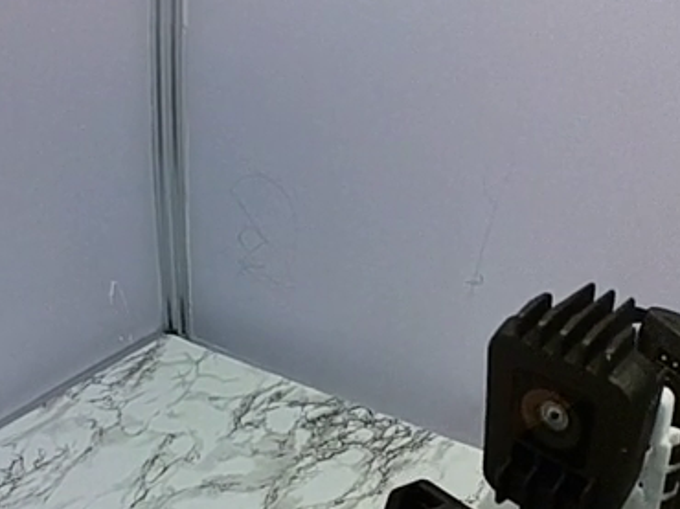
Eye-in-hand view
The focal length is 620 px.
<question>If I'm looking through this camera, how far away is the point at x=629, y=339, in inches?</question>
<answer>4 inches</answer>
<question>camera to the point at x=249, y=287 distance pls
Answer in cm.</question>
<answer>86 centimeters</answer>
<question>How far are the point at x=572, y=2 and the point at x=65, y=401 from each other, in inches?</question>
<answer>29 inches</answer>
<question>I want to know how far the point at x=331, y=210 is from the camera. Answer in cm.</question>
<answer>76 centimeters</answer>
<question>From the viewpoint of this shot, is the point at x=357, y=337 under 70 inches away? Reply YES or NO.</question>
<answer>YES</answer>
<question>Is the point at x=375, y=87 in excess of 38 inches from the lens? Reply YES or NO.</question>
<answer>NO</answer>
